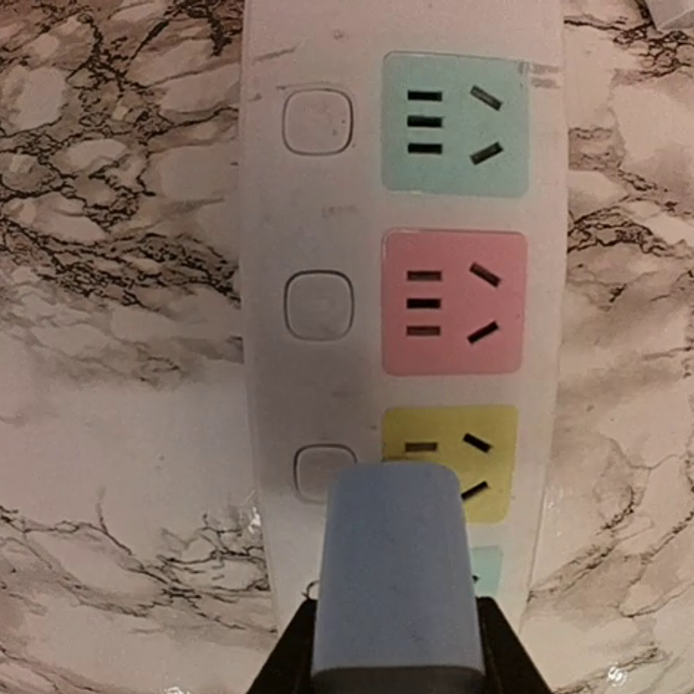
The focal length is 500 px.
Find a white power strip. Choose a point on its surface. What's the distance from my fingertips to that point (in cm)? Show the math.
Where the fingertips would meet: at (399, 623), depth ~ 9.3 cm
White power strip: at (404, 124), depth ~ 10.2 cm
Forward = object depth - fingertip depth = 10.2 - 9.3 = 0.9 cm
Right of the fingertips ~ 0.1 cm
Down from the fingertips ~ -10.6 cm
Distance = sqrt(forward**2 + right**2 + down**2) = sqrt(0.9**2 + 0.1**2 + (-10.6)**2) = 10.6 cm
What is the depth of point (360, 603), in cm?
7.1
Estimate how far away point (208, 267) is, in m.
0.135
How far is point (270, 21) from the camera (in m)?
0.093
